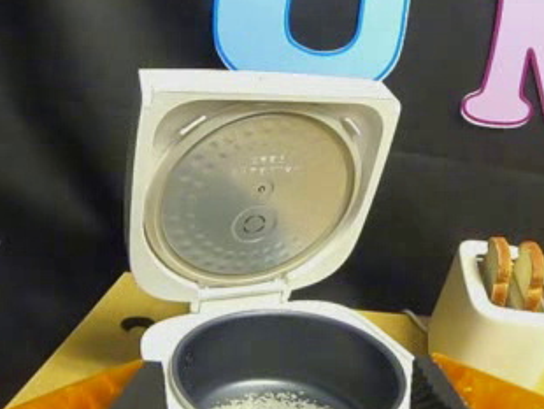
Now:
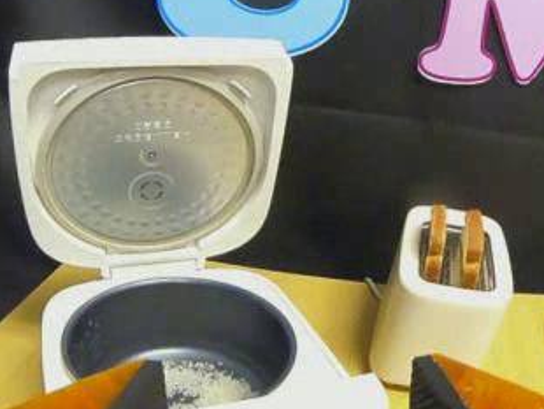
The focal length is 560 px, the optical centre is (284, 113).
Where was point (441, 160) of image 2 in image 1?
[477, 198]
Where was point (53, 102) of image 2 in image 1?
[180, 133]
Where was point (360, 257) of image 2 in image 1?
[396, 289]
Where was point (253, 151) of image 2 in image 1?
[352, 187]
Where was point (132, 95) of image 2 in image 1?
[256, 129]
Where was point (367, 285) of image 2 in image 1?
[408, 315]
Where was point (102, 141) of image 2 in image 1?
[218, 174]
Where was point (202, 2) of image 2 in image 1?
[260, 41]
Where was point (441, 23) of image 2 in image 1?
[485, 70]
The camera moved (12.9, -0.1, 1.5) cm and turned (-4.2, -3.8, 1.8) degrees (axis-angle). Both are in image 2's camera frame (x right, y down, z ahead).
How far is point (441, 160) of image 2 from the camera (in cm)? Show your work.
Match in image 1: (477, 198)
Lens distortion: too large to triangulate
Depth by eye ≈ 79.5 cm
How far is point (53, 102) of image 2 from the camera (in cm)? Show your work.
Match in image 1: (180, 133)
Lens distortion: too large to triangulate
Depth by eye ≈ 41.6 cm
